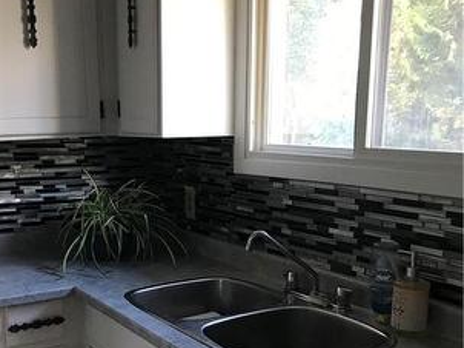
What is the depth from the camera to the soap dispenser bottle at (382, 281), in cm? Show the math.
Edges: (387, 240), (381, 322)
Real size parallel to the image plane ≈ 20.9 cm
Size in the image = √((387 - 381)² + (322 - 240)²) = 82 px
Focal length ≈ 600 px
Depth = focal length × real size / size in the image = 600 × 20.9 / 82 = 152.9 cm
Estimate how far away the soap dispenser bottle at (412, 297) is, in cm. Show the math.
Edges: (413, 250), (408, 333)
Real size parallel to the image plane ≈ 20.1 cm
Size in the image = √((413 - 408)² + (333 - 250)²) = 83 px
Depth = focal length × real size / size in the image = 600 × 20.1 / 83 = 145.3 cm
